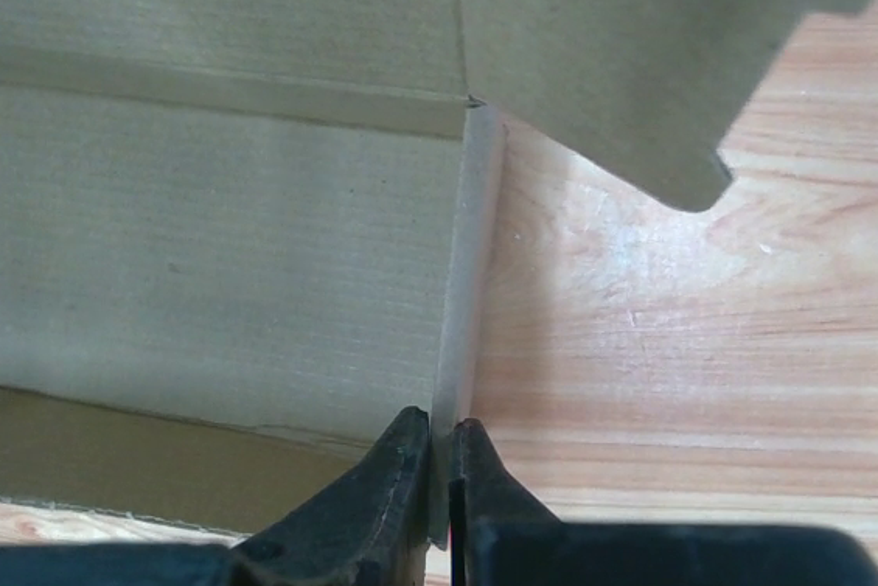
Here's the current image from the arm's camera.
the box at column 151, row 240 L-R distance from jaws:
Left: 8.1 cm
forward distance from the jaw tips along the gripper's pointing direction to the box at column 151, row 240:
5.6 cm
